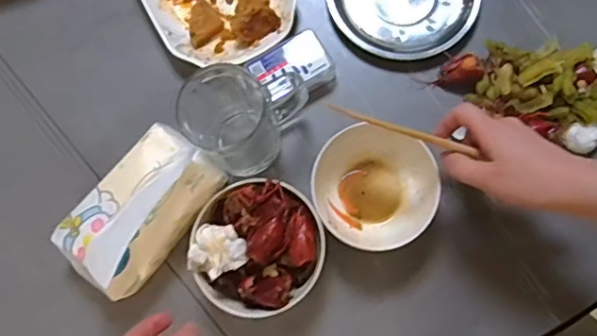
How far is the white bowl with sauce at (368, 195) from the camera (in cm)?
54.4
